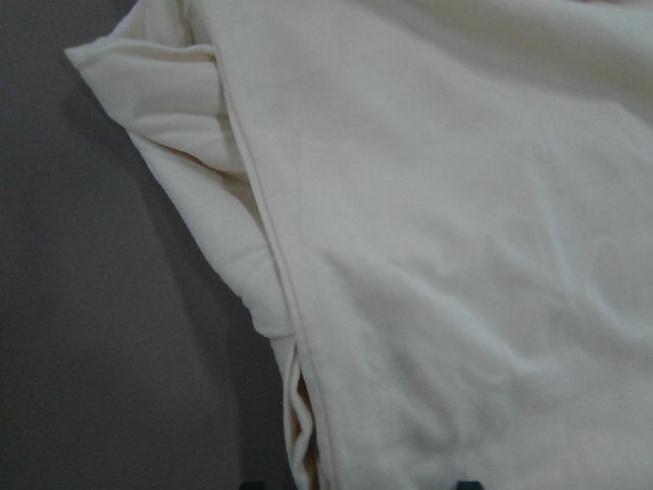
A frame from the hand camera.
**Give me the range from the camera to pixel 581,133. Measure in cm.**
The range from the camera to pixel 581,133 is 19.2 centimetres.

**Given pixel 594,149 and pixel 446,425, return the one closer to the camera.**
Between pixel 446,425 and pixel 594,149, the nearer to the camera turns out to be pixel 446,425.

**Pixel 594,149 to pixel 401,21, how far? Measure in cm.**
As the crow flies, pixel 594,149 to pixel 401,21 is 9.4 centimetres.

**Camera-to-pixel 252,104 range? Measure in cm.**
Pixel 252,104 sits 17.3 centimetres from the camera.

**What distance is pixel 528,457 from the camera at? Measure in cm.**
Looking through the camera, pixel 528,457 is about 16.8 centimetres away.

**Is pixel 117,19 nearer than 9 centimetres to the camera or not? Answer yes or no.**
No

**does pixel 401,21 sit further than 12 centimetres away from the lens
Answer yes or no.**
Yes

